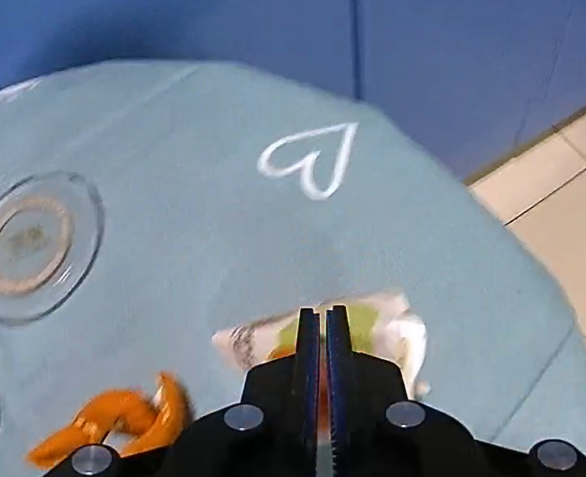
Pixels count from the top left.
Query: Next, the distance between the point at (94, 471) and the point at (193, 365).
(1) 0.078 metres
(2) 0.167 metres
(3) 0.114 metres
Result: 3
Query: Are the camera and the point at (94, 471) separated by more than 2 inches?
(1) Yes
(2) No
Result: 1
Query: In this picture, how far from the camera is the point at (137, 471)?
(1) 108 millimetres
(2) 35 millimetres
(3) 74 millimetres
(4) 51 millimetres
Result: 3
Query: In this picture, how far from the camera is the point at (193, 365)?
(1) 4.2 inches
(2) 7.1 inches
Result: 2
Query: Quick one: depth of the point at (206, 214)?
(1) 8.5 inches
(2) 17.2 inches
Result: 1
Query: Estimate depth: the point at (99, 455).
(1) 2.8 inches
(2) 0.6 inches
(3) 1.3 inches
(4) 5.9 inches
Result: 1
